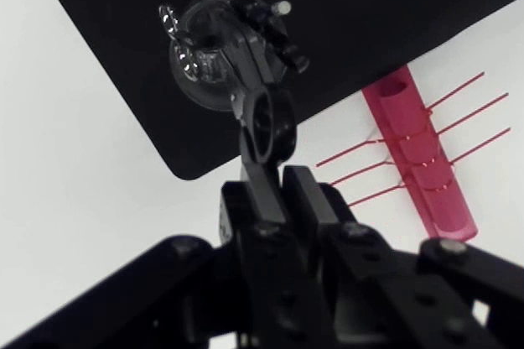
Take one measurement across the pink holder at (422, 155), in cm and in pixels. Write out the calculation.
True span ≈ 4.4 cm
Edge pixels: (397, 169), (443, 149)
Span in pixels = √((443 − 397)² + (169 − 149)²) = 50 px
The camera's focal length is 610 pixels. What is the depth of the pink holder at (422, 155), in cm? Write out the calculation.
Depth = focal length × true span ÷ span in pixels = 610 × 4.4 ÷ 50 = 53.7 cm
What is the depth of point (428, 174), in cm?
55.0
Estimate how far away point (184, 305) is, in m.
0.112
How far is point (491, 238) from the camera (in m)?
0.598
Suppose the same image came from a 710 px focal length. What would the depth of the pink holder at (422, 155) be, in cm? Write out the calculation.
Depth = focal length × true span ÷ span in pixels = 710 × 4.4 ÷ 50 = 62.5 cm
